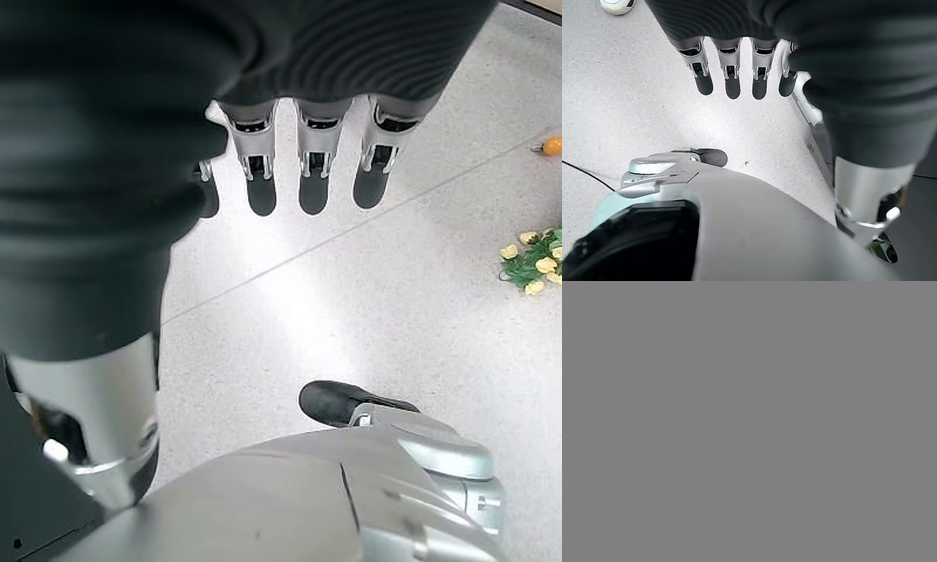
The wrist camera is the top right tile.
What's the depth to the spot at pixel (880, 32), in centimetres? It's roughly 4 cm from the lens.
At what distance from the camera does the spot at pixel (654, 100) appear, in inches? That's 23 in.
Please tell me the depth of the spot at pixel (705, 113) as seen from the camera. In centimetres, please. It's 62 cm away.
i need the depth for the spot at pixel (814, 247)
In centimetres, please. Estimated at 7 cm.
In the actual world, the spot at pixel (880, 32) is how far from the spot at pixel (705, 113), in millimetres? Close to 614 mm.
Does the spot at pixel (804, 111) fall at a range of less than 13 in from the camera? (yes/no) no
